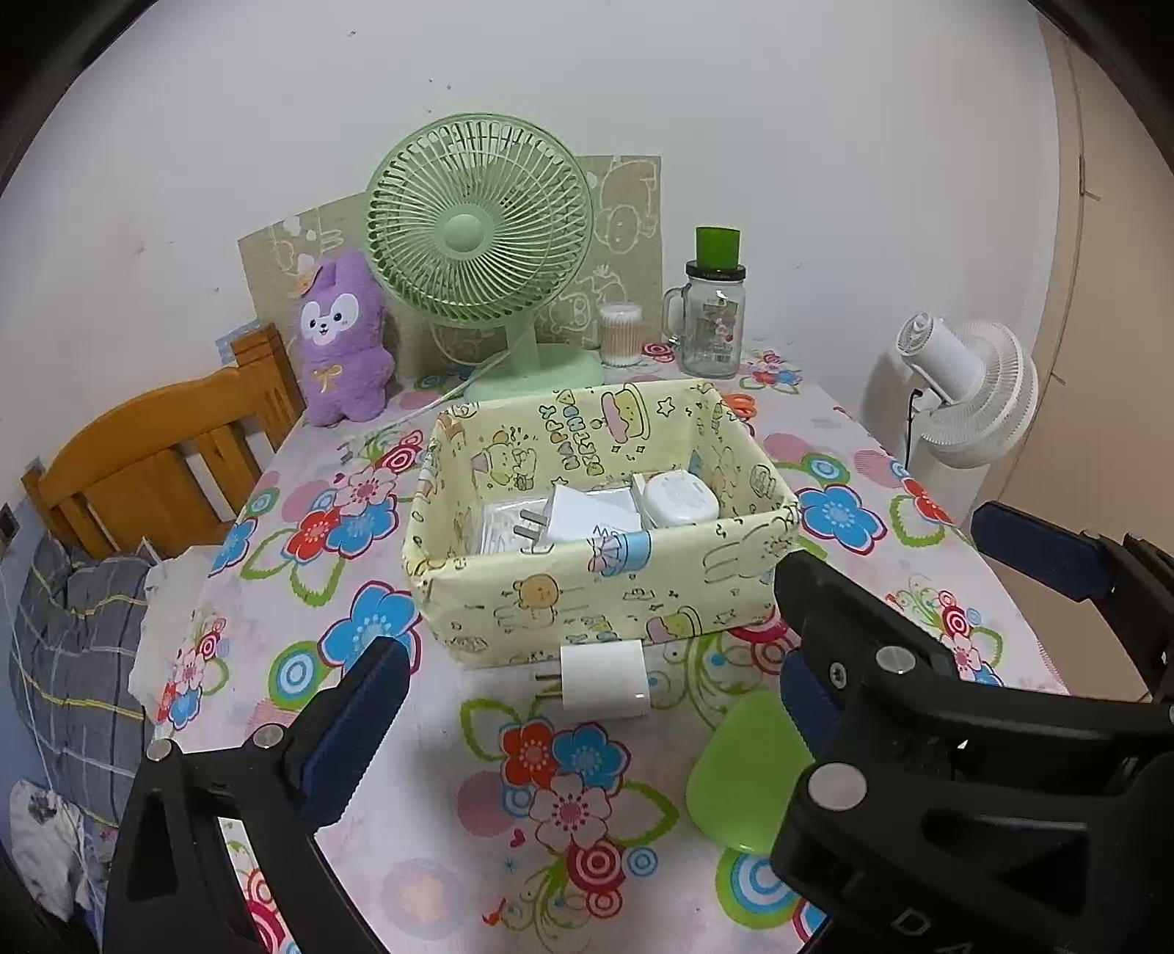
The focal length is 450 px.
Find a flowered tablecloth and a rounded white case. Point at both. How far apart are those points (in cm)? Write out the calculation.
Flowered tablecloth: at (588, 808), depth ~ 19.3 cm
Rounded white case: at (679, 500), depth ~ 28.8 cm
Gap across the image ~ 16.8 cm
Depth gap = 28.8 - 19.3 = 9.5 cm
Total distance = sqrt(gap across the image**2 + depth gap**2) = sqrt(16.8**2 + 9.5**2) = 19.3 cm
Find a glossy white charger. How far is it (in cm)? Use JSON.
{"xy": [588, 514], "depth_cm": 25.6}
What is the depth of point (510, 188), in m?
0.30
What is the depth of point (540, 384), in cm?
49.4
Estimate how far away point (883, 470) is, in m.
0.38
